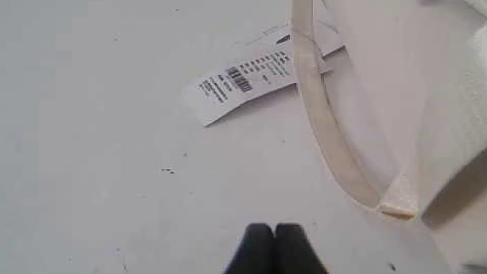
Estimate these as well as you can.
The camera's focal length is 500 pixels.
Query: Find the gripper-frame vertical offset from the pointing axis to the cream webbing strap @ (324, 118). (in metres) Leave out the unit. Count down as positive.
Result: 0.039
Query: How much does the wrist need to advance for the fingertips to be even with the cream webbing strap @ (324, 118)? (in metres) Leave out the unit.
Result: 0.208
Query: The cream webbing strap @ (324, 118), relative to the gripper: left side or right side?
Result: right
